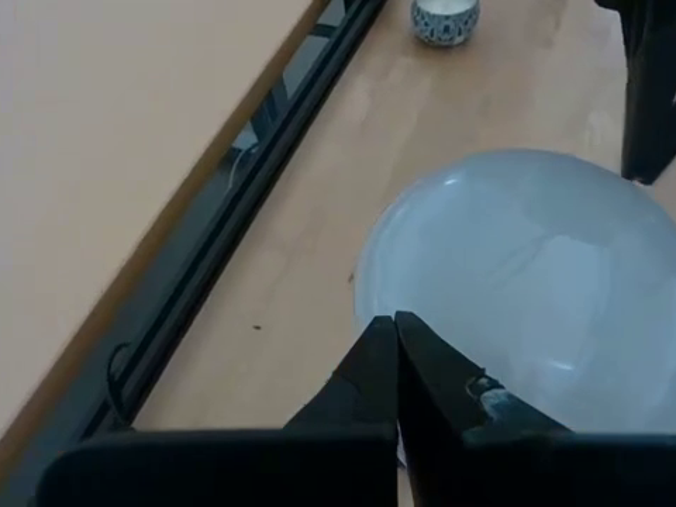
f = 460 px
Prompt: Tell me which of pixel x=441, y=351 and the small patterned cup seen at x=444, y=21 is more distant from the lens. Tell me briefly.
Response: The more distant is the small patterned cup seen at x=444, y=21.

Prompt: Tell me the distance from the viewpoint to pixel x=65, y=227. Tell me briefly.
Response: It's roughly 38.8 centimeters from the lens.

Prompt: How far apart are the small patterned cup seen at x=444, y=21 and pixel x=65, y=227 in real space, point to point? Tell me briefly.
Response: It's about 37.4 centimeters.

